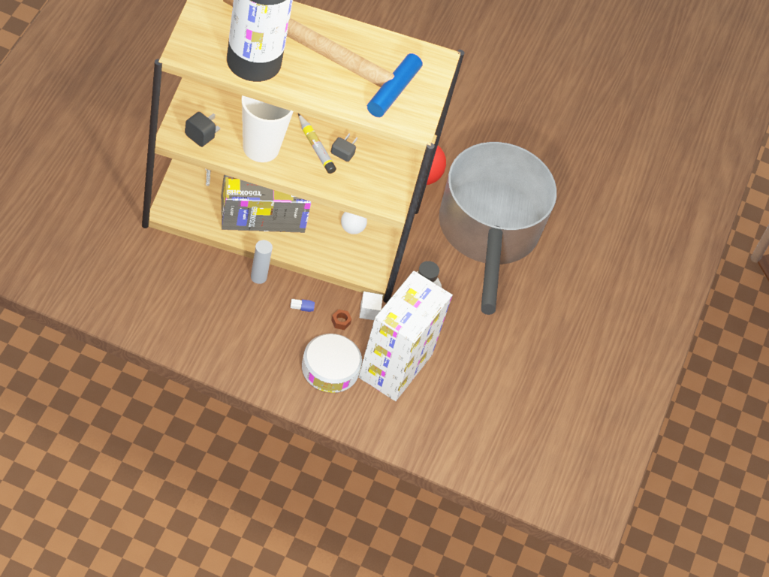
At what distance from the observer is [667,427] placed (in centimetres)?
359.2

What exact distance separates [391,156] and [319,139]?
0.11 meters

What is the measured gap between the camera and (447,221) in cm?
276.2

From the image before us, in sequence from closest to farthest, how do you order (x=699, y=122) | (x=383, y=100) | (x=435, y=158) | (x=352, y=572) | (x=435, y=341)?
(x=383, y=100), (x=435, y=341), (x=435, y=158), (x=699, y=122), (x=352, y=572)

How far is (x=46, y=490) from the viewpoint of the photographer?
3296 millimetres

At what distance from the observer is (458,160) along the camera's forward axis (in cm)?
276.9

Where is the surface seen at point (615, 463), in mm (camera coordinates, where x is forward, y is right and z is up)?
(2605, 337, -255)

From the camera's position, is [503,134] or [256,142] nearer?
[256,142]

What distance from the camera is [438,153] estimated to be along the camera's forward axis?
9.196ft

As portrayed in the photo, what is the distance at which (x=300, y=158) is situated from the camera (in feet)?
8.47

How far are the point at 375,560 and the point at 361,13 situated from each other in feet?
3.33

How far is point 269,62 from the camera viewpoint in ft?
7.84

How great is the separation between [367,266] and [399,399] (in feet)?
0.75

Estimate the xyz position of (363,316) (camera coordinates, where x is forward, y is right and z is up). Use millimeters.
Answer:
(2675, -32, -42)

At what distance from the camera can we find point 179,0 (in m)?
2.98

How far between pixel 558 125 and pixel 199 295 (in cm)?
70.0

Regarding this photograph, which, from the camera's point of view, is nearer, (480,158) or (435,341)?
(435,341)
